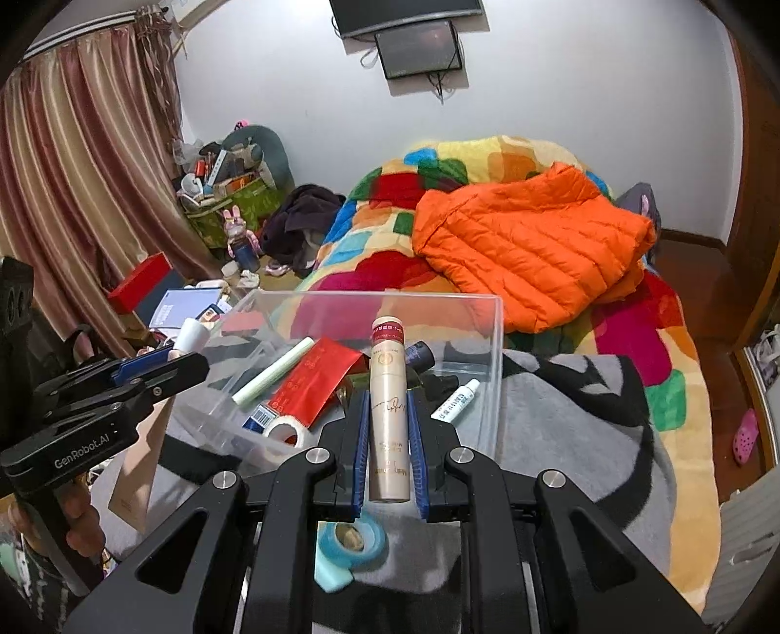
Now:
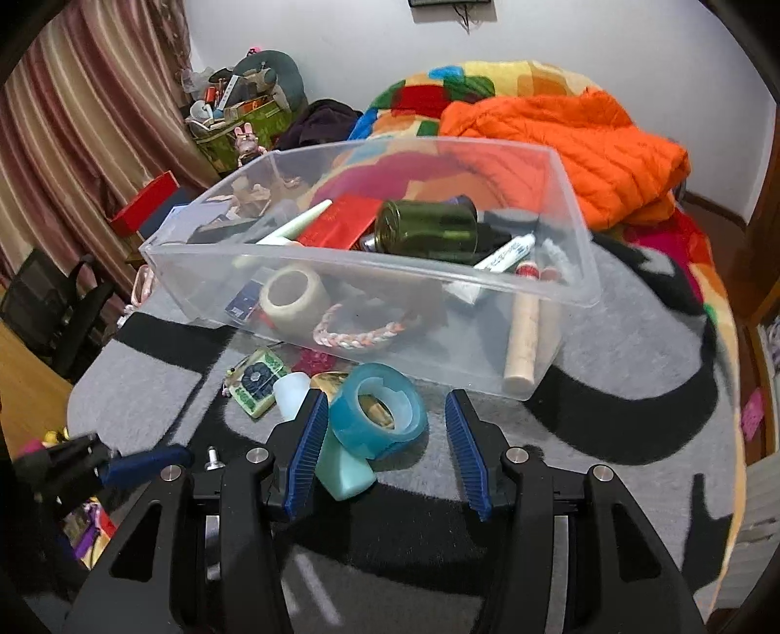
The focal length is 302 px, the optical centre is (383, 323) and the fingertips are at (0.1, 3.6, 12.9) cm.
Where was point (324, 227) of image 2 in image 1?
[307, 374]
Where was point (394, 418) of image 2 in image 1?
[363, 540]
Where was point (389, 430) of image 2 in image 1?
[360, 552]
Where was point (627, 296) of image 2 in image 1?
[562, 423]
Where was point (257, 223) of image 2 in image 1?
[248, 358]
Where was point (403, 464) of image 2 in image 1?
[372, 568]
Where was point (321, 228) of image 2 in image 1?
[304, 375]
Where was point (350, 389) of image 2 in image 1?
[332, 529]
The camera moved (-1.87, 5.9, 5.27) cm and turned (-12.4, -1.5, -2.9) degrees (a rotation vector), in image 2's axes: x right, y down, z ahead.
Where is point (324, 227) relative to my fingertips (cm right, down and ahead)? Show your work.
Match in image 1: (307, 374)
Lens distortion: too large to triangulate
Estimated depth ~ 22.2 cm
Right of the camera ~ -4.5 cm
Down from the camera ~ -7.4 cm
Offset = (right, down, depth) - fingertips = (-4.5, -7.4, 22.2) - (0.1, 3.6, 12.9) = (-4.6, -11.0, 9.3) cm
Would closing now pinch that exact spot? no
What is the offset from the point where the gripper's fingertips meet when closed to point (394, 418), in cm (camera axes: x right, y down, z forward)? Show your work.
Match in image 1: (363, 540)
Lens distortion: too large to triangulate
Estimated depth ~ 12.8 cm
Right of the camera = (x - centre x) * depth / focal length = (394 - 383) * 12.8 / 302 = 0.5 cm
Down from the camera = (y - centre y) * depth / focal length = (418 - 323) * 12.8 / 302 = 4.0 cm
Offset = (right, down, depth) - fingertips = (0.5, 4.0, 12.8) - (0.1, 3.6, 12.9) = (0.4, 0.4, -0.1) cm
Would closing now pinch that exact spot? yes
